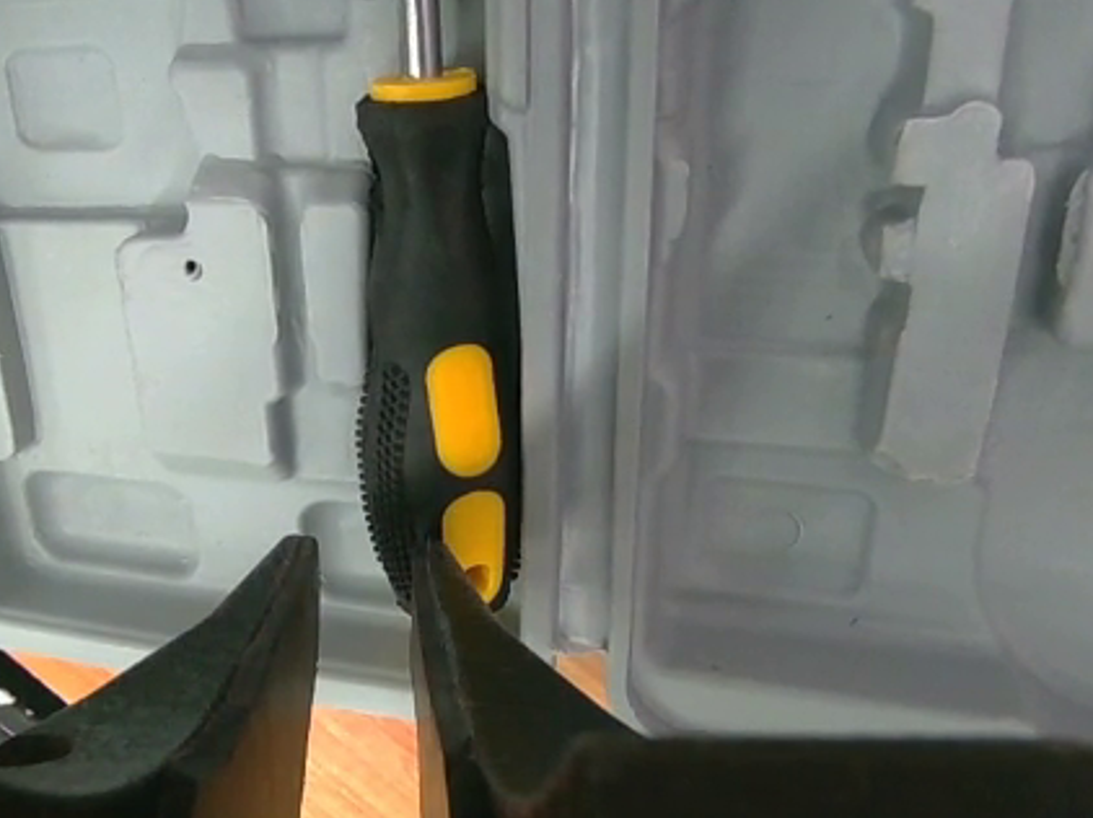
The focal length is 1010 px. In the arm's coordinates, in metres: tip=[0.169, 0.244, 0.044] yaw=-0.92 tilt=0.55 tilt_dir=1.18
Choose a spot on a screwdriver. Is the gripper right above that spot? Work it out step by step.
Screwdriver: at (441, 451)
Spot straight below the gripper: (369, 557)
Gap right in the image ≈ 0.011 m
Gap up in the image ≈ 0.019 m
Image right, in the arm's axes = (cos(yaw), sin(yaw)) = (cos(-0.92), sin(-0.92)) = (0.606, -0.796)
Image up, in the arm's axes = (-sin(yaw), cos(yaw)) = (0.796, 0.606)
Move = gap right × image right + gap up × image up = 0.011 × (0.606, -0.796) + 0.019 × (0.796, 0.606) = (0.022, 0.003) m
Target = tip + move = (0.169, 0.244) + (0.022, 0.003) = (0.191, 0.247) m
Length of the move = √(0.022² + 0.003²) = 0.022 m
Lined up (within 0.02 m)? 0.022 ≥ 0.02, so no
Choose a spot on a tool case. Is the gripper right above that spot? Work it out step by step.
Tool case: at (866, 97)
Spot straight below the gripper: (369, 557)
Gap right in the image ≈ 0.060 m
Gap up in the image ≈ 0.066 m
Image right, in the arm's axes = (cos(yaw), sin(yaw)) = (cos(-0.92), sin(-0.92)) = (0.606, -0.796)
Image up, in the arm's axes = (-sin(yaw), cos(yaw)) = (0.796, 0.606)
Move = gap right × image right + gap up × image up = 0.060 × (0.606, -0.796) + 0.066 × (0.796, 0.606) = (0.089, -0.008) m
Target = tip + move = (0.169, 0.244) + (0.089, -0.008) = (0.258, 0.236) m
Length of the move = √(0.089² + (-0.008)²) = 0.089 m
Lined up (within 0.02 m)? 0.089 ≥ 0.02, so no
